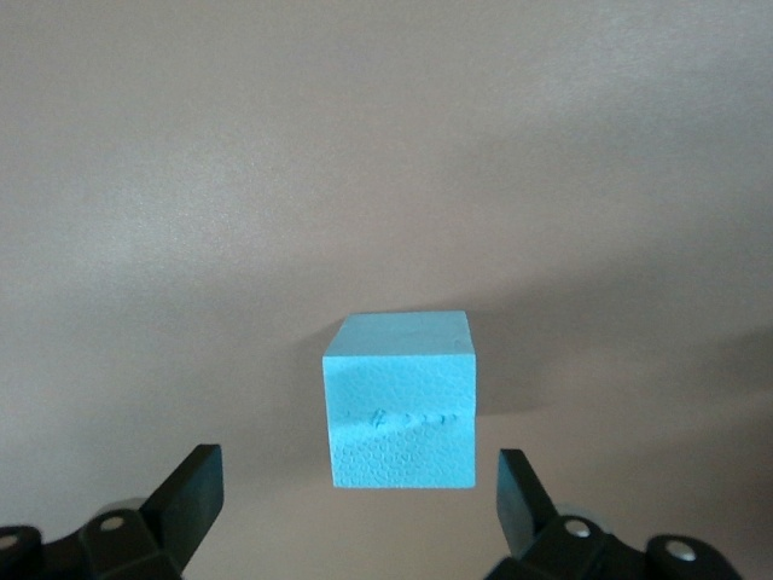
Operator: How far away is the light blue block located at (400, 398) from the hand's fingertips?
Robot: 1.3 in
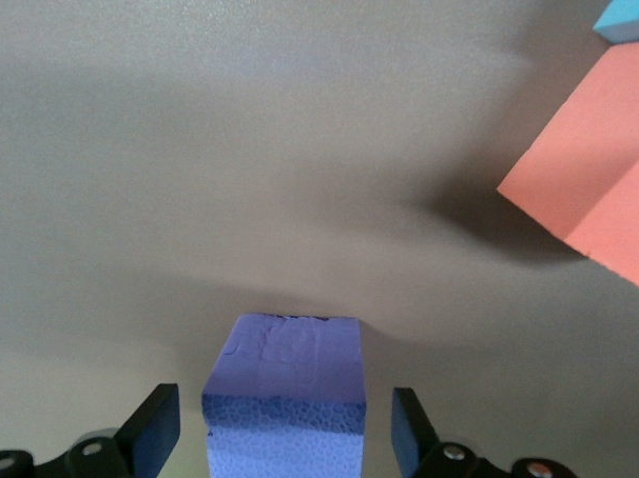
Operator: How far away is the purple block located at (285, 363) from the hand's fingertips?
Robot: 0.8 in
